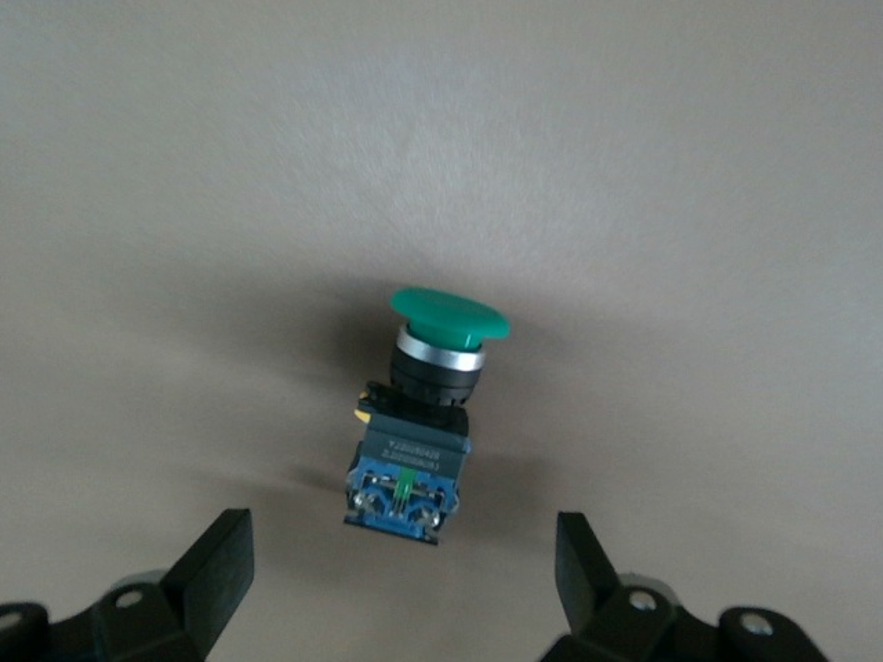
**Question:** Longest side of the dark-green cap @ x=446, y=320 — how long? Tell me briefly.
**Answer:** It comes to about 3.6 cm.

